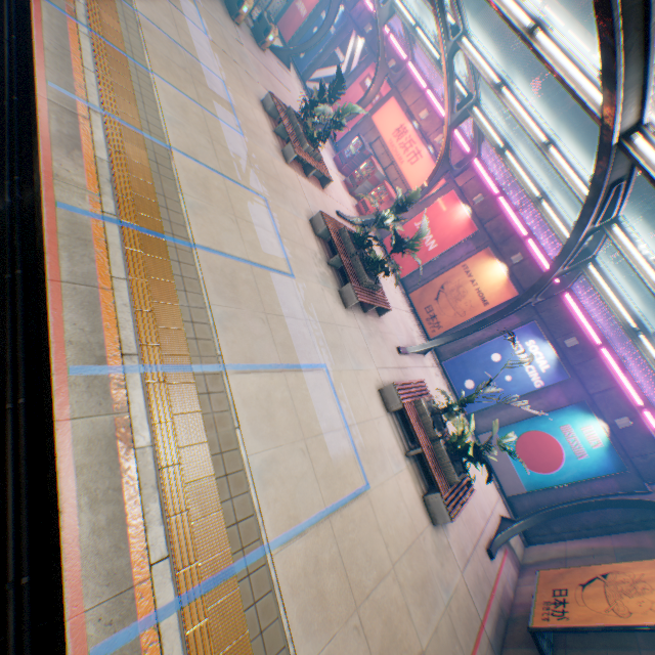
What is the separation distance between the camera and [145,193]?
671cm

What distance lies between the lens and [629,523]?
11734mm

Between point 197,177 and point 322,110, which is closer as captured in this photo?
point 197,177

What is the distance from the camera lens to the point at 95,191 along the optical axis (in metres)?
5.83

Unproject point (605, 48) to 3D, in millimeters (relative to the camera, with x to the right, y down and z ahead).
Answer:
(2789, -2799, 3287)

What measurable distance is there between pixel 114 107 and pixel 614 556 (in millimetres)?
18944

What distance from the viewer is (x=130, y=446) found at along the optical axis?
14.2 feet

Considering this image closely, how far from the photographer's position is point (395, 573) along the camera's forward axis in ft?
22.8

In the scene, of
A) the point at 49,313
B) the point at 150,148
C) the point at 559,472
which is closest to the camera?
the point at 49,313

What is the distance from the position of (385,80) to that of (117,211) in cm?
1771

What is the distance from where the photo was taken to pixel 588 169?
30.1 meters

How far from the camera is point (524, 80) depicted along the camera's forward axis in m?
33.9

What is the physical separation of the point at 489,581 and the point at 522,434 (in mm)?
6011

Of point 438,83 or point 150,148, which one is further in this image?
point 438,83

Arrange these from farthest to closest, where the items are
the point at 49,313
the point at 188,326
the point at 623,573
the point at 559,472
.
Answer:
the point at 559,472 → the point at 623,573 → the point at 188,326 → the point at 49,313

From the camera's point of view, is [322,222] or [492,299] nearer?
[322,222]

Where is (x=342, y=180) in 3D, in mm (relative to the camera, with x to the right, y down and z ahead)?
(873, -8639, 19266)

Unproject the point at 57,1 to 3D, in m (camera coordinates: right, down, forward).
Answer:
(-6.20, -7.49, 7.53)

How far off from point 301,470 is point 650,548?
12225 millimetres

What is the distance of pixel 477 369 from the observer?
49.1 feet

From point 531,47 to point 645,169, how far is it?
282 cm

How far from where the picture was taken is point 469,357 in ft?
50.0

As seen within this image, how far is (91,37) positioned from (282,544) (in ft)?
38.8
